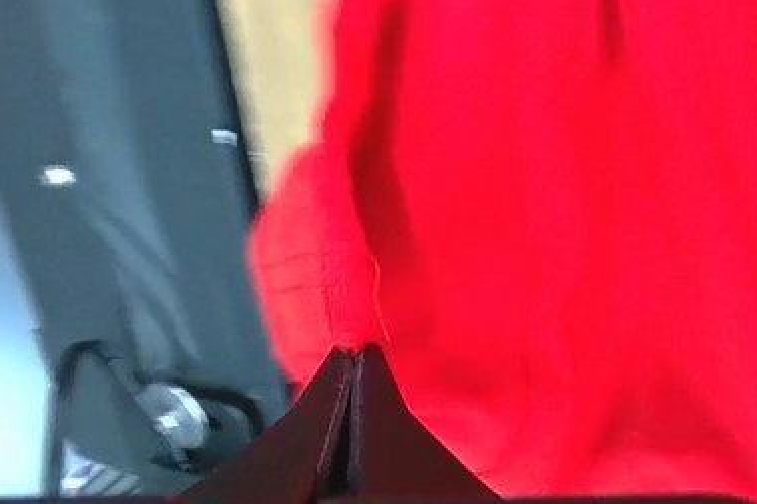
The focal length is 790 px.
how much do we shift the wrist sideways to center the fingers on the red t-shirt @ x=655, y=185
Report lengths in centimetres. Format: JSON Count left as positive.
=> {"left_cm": -6.7}
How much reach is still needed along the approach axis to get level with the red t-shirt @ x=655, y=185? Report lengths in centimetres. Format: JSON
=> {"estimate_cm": 4.5}
